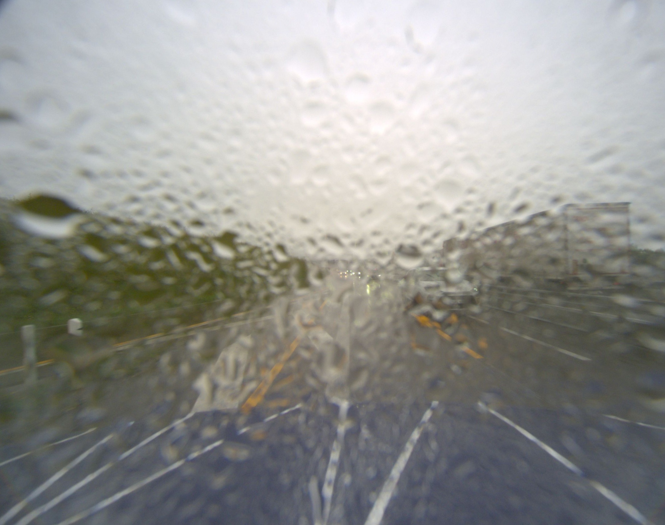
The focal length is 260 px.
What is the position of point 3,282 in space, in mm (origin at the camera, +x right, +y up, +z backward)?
(-14367, -894, -12292)

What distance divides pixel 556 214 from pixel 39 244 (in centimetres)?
2640

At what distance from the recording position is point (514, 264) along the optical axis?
13.4m

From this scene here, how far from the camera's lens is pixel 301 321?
895cm

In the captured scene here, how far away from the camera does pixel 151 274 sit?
18.5 m

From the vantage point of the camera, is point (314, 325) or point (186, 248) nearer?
point (314, 325)

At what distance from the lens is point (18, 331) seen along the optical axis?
899cm

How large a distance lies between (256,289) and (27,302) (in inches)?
483

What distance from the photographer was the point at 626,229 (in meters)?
8.65

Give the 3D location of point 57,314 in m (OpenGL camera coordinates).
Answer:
(-11.95, -2.28, -12.03)

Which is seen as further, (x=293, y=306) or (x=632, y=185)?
(x=293, y=306)

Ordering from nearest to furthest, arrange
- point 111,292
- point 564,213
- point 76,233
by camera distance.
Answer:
1. point 564,213
2. point 111,292
3. point 76,233

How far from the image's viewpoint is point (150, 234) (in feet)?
77.7

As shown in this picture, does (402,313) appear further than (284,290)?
No

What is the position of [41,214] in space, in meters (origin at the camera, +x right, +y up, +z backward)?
(-18.56, 3.01, -17.96)

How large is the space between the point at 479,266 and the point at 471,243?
6.46 ft

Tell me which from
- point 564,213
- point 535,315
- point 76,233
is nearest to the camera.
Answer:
point 535,315

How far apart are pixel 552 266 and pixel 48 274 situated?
23.9 m

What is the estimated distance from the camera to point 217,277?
23.5 meters

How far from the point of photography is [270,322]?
8.91 metres

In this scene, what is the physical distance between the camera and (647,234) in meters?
8.29

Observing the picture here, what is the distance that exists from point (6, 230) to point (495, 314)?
24.3 meters

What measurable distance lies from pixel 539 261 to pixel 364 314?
8.88 metres
